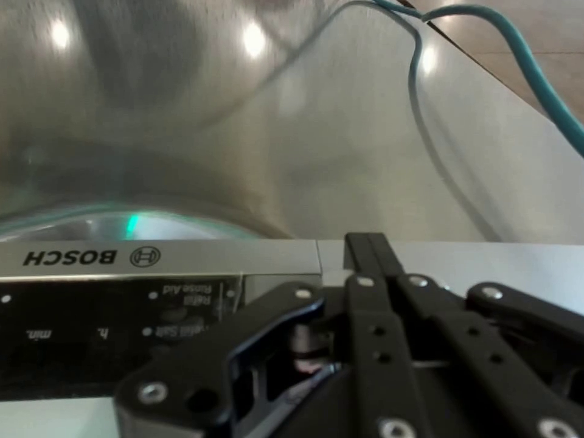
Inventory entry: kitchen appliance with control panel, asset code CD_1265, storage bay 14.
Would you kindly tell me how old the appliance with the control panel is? Can't tell from the photo
Using depth, how far is the black display panel at [60, 347] from the spot at [149, 32]? Answer in a sentence. distance from the black display panel at [60, 347] to the spot at [149, 32] is roughly 43.9 cm
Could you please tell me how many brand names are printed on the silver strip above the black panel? Just one brand name
Order the spot at [139, 408] and the spot at [134, 138] by distance to the camera: which is closest? Answer in a sentence. Of the spot at [134, 138] and the spot at [139, 408], the one nearer the lens is the spot at [139, 408].
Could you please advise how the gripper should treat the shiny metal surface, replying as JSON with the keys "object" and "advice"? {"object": "shiny metal surface", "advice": "Touch it gently and avoid dragging hard parts across it, so that it does not get scratched."}
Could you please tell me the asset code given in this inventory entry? The asset code is CD_1265.
